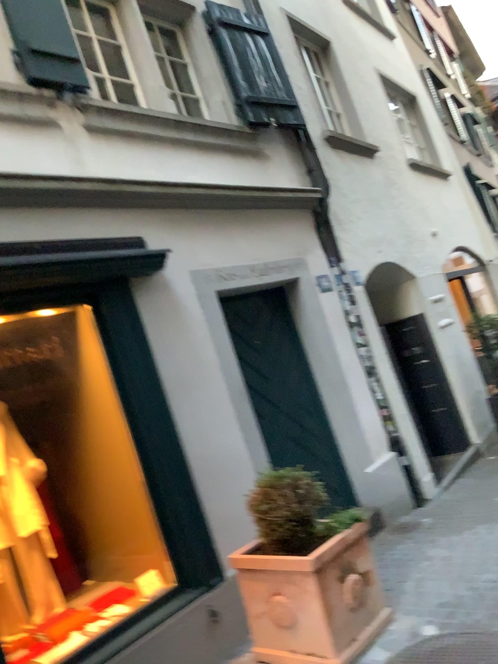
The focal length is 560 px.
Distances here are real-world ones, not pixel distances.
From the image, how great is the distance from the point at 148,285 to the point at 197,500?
4.44ft

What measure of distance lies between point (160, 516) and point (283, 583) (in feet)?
2.61

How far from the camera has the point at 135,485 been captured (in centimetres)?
378

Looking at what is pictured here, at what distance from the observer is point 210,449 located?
3559mm

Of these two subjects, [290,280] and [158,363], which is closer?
[158,363]

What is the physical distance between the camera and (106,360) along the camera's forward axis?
327cm

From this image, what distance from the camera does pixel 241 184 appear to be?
175 inches

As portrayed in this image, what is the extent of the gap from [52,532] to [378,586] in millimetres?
2014

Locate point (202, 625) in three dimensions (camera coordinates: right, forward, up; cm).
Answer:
(-25, 307, -166)

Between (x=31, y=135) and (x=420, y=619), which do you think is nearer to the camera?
(x=420, y=619)

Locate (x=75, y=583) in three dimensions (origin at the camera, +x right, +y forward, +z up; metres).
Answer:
(-1.08, 3.49, -1.62)

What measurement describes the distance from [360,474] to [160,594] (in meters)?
2.09

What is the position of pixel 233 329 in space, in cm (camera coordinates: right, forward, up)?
(-11, 442, -4)

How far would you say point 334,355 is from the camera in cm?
482

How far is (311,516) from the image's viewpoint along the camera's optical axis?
120 inches

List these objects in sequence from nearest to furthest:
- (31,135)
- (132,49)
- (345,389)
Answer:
(31,135)
(132,49)
(345,389)

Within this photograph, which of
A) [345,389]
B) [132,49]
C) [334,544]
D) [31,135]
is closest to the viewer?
[334,544]

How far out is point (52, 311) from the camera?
120 inches

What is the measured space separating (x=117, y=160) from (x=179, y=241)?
2.15 ft

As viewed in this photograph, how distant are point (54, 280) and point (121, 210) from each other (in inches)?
30.3

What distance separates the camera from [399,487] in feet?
15.7

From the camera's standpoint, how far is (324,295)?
4.97 meters

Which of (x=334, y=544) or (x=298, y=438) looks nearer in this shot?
(x=334, y=544)
